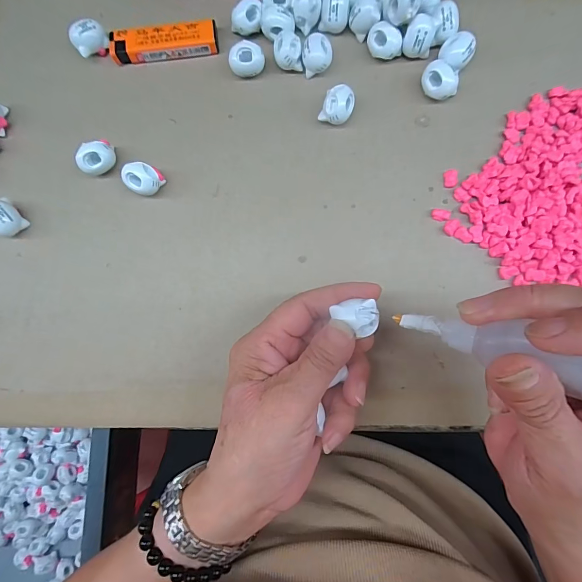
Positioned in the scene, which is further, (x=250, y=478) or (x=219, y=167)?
(x=219, y=167)

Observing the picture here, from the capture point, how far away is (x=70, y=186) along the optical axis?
0.891 ft

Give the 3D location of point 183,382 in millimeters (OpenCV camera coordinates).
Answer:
(-76, 65, 257)

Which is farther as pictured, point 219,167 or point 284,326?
point 219,167

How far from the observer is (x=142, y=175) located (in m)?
0.250

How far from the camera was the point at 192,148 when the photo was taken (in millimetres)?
272

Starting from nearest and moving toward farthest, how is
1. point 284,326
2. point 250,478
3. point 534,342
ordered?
point 534,342, point 250,478, point 284,326

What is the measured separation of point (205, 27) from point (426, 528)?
1.299 ft

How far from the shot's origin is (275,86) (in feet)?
0.901

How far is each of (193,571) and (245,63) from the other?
13.04 inches

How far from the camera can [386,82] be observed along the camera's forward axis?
0.272 m

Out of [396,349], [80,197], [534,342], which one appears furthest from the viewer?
[80,197]

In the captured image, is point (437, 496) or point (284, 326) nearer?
point (284, 326)

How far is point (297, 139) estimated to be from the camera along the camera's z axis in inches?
10.51

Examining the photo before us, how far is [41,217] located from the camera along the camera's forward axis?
27.0cm

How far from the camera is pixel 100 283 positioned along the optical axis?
26.0 centimetres

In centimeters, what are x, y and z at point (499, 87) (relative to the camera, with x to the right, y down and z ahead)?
(15.4, -15.0, 26.7)

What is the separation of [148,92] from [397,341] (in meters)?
0.264

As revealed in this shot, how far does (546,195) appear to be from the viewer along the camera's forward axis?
242 millimetres

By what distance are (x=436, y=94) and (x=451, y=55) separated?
2.7 cm

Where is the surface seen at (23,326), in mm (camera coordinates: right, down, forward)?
(-194, 26, 262)

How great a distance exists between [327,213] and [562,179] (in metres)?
0.157

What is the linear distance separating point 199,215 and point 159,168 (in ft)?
0.151
